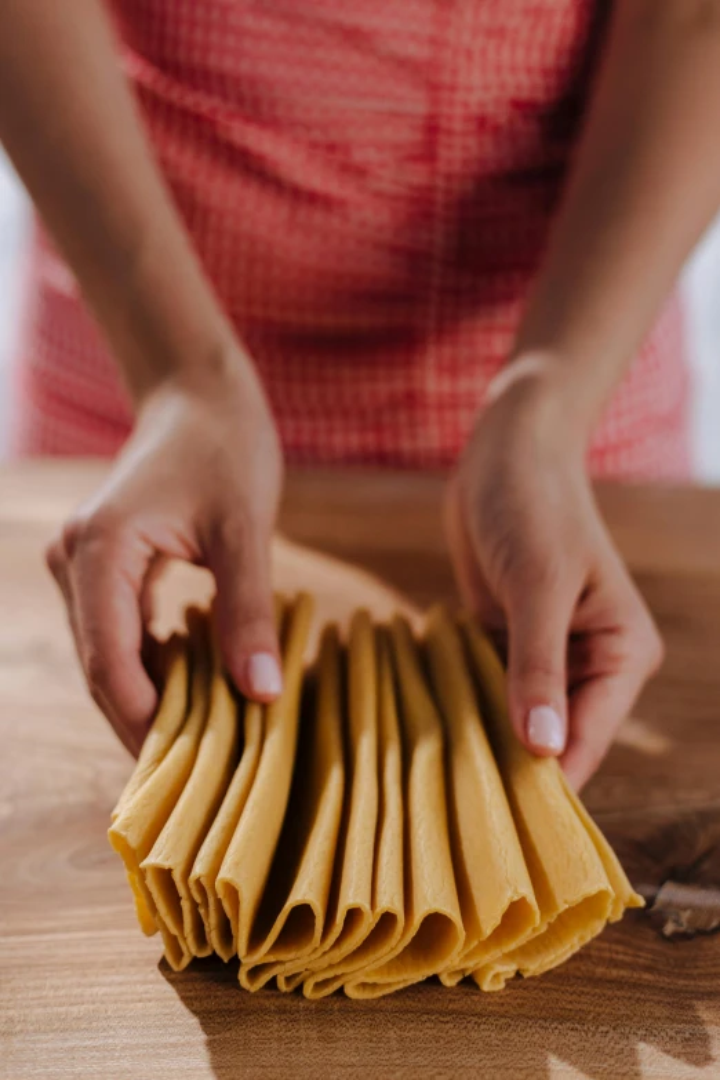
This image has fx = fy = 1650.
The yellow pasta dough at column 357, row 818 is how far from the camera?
22.5in
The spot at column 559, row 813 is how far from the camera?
22.4in
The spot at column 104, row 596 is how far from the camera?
24.8in
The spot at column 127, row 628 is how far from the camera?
24.8in
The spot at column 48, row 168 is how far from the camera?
28.9in
